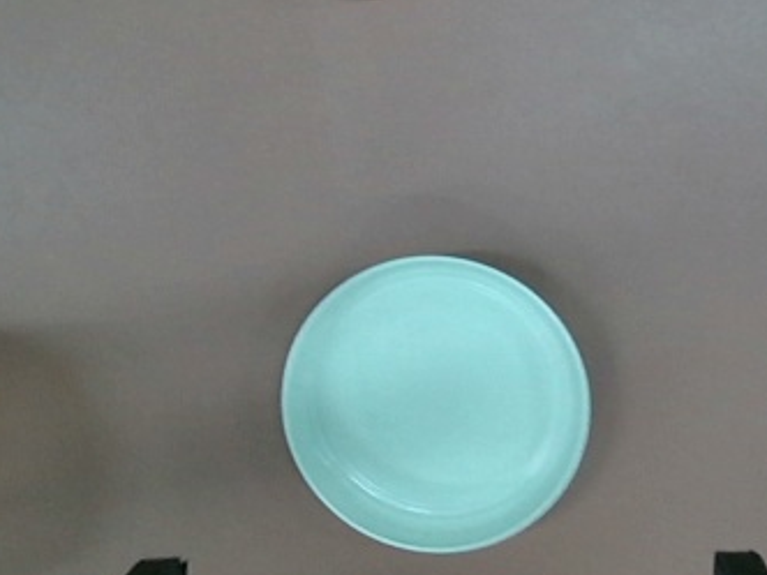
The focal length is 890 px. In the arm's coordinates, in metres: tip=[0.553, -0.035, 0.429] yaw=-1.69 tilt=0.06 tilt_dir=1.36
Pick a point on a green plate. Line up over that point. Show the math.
Green plate: pixel (437, 379)
Where the gripper would land: (542, 241)
Offset right in the picture ≈ -0.071 m
Offset up in the picture ≈ -0.091 m
Picture right, in the arm's axes = (cos(yaw), sin(yaw)) = (cos(-1.69), sin(-1.69)) = (-0.119, -0.993)
Picture up, in the arm's axes = (-sin(yaw), cos(yaw)) = (0.993, -0.119)
Move = offset right × picture right + offset up × picture up = -0.071 × (-0.119, -0.993) + (-0.091) × (0.993, -0.119) = (-0.082, 0.081) m
Target = tip + move = (0.553, -0.035) + (-0.082, 0.081) = (0.471, 0.046) m
Length of the move = √((-0.082)² + 0.081²) = 0.115 m
Already lined up (within 0.02 m)? 0.115 ≥ 0.02, so no
